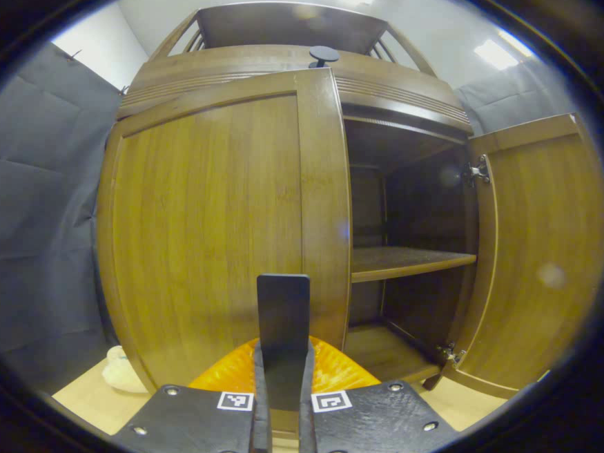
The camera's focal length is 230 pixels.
> Which is closer: the spot at pixel (x=157, y=157), the spot at pixel (x=402, y=272)?
a. the spot at pixel (x=157, y=157)
b. the spot at pixel (x=402, y=272)
a.
> Under 0.1 m from the camera, the wooden shoe cabinet at (x=277, y=63)?
a. Yes
b. No
b.
> Distance from camera to the dark flat handle at (x=283, y=306): does it exceed 0.2 m?
a. No
b. Yes
a.
